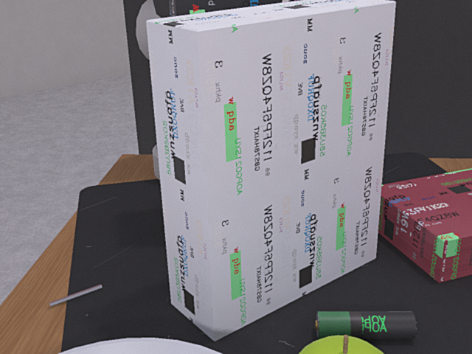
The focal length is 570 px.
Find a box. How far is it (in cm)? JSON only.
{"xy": [268, 150], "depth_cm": 37.1}
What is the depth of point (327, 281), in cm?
45.4
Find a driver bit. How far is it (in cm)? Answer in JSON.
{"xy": [75, 295], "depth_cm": 44.6}
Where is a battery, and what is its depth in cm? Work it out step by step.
Pixel: (366, 324)
Edge pixels: (315, 325), (416, 325)
Apparent size = 416 − 315 = 101 px
Real size ≈ 6.7 cm
Distance = focal length × real size ÷ apparent size = 570 × 6.7 ÷ 101 = 37.8 cm
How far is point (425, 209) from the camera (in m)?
0.484
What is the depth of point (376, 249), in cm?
48.3
